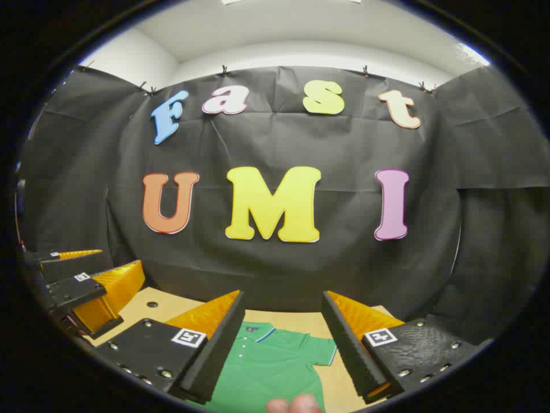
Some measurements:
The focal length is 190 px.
Query: What's the camera's distance to point column 282, row 291? Round it. Spell it out.
Result: Sixty-four centimetres
Query: What's the camera depth reading for point column 370, row 261? Round it. Spell it out.
Result: Sixty centimetres
Query: At what distance from the camera does point column 231, row 256 appear? Round it. Spell it out.
Result: Sixty-seven centimetres
Query: I'd like the distance from the camera to point column 216, row 205. Round it. Spell it out.
Result: Seventy centimetres
Query: Tell me if point column 404, row 300 is beyond 120 centimetres from the camera.
Result: No
